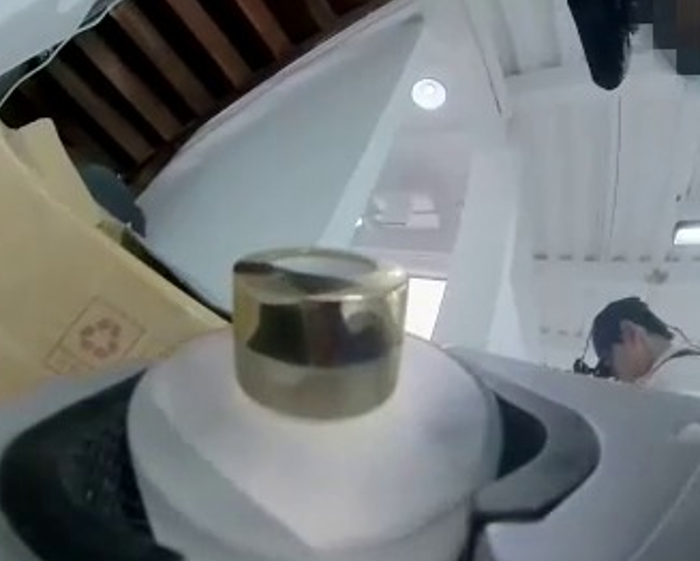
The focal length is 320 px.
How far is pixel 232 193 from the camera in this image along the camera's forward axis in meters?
1.165

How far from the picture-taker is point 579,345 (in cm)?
422.7

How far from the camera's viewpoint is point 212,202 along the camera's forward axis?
47.96 inches

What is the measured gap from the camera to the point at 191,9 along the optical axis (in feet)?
3.643

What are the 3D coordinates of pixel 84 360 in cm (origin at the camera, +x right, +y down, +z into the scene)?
(-20.3, 7.4, 21.0)

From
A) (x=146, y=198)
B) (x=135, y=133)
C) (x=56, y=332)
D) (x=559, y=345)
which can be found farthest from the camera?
(x=559, y=345)

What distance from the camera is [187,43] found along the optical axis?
1256mm

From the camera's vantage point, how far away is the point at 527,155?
6.607 ft

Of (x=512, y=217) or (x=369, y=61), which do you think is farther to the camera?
(x=512, y=217)

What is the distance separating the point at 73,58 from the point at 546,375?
230.8 cm

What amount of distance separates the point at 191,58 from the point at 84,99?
0.717 meters

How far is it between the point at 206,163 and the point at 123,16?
0.937 metres

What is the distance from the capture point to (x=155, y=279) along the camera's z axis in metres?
0.240

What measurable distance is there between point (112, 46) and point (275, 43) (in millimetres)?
958

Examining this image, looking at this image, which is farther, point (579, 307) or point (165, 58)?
point (579, 307)

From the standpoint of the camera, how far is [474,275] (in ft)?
4.890

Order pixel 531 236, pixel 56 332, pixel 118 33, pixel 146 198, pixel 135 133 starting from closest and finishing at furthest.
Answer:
pixel 56 332 < pixel 118 33 < pixel 135 133 < pixel 146 198 < pixel 531 236

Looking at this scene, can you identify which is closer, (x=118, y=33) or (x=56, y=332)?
(x=56, y=332)

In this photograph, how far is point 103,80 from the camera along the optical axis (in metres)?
1.296

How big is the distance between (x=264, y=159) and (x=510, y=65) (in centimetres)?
150.4

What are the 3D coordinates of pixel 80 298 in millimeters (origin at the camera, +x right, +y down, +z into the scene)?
(-199, 24, 199)

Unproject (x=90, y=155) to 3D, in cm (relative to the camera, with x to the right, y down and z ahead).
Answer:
(-169.0, -74.2, 159.7)

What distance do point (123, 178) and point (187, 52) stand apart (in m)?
0.995
